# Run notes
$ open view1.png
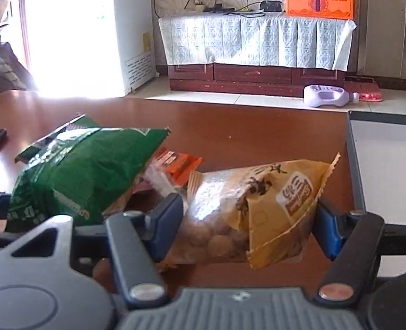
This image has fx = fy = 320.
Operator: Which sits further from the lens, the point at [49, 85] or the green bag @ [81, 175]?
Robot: the point at [49, 85]
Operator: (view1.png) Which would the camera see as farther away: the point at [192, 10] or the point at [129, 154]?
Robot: the point at [192, 10]
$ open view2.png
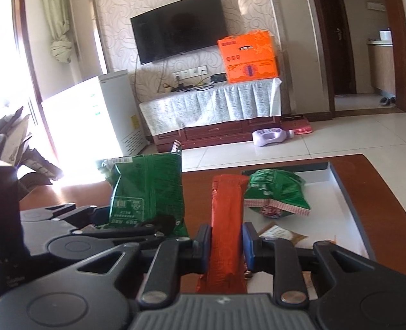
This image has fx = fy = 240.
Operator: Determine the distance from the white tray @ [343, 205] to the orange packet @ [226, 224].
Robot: 0.284 m
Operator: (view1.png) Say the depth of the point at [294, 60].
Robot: 1.794 m
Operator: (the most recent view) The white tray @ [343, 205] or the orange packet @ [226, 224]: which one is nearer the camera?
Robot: the orange packet
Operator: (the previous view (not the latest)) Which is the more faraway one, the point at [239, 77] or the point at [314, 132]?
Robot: the point at [239, 77]
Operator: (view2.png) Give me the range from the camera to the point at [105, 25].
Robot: 2.197 m
